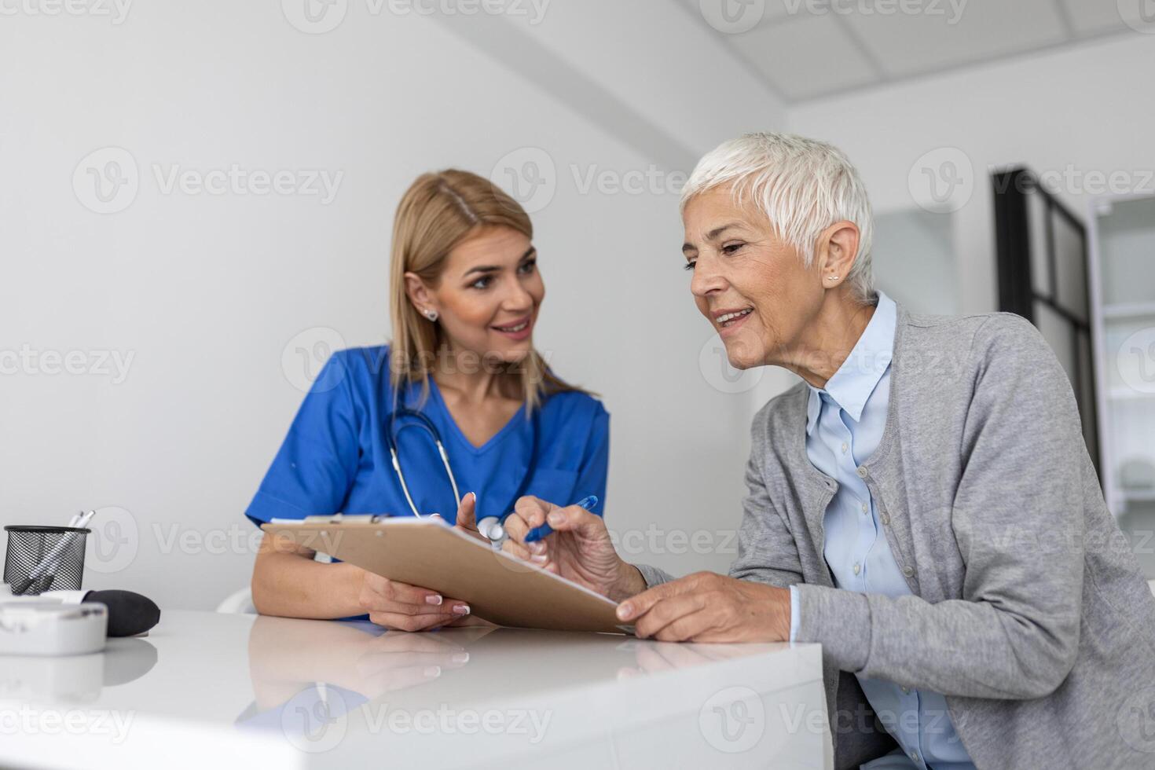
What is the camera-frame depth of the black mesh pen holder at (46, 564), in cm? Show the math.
Edge pixels: (4, 560), (84, 559)
True size across the line of sight ≈ 11.3 cm
Apparent size = √((84 − 4)² + (560 − 559)²) = 80 px
Focal length ≈ 970 px
Distance from the camera = focal length × true size / apparent size = 970 × 11.3 / 80 = 137.0 cm
